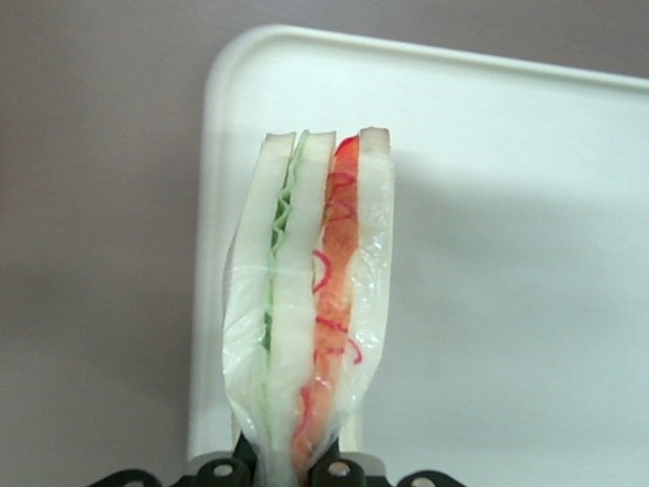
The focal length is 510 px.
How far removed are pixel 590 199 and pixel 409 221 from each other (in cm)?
8.8

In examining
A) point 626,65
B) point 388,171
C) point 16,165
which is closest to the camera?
point 388,171

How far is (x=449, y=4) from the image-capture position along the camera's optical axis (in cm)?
22.5

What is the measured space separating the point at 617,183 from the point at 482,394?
0.129 m

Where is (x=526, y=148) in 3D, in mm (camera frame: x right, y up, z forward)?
(95, 45, 238)

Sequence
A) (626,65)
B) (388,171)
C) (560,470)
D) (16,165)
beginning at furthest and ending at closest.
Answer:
1. (560,470)
2. (16,165)
3. (626,65)
4. (388,171)

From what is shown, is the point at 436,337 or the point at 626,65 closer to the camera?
the point at 626,65

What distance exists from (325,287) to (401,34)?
0.499ft

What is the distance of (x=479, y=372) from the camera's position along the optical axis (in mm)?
272

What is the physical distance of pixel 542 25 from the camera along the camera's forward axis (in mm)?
224

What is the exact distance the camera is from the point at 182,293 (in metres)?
0.272

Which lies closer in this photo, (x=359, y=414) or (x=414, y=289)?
(x=414, y=289)

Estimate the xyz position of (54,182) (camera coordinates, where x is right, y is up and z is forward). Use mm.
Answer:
(-137, 31, 259)

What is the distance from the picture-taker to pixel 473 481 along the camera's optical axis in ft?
0.959

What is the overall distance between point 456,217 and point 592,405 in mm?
135

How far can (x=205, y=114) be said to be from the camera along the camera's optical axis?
0.246m

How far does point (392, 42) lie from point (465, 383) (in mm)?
179

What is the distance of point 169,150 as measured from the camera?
252 millimetres

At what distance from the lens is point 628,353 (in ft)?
0.862

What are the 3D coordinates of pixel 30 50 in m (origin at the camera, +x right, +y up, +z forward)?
(-0.137, 0.090, 0.242)

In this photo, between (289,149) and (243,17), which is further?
(243,17)

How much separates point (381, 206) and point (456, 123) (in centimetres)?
12.1

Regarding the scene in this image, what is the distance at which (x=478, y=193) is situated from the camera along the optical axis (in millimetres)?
245
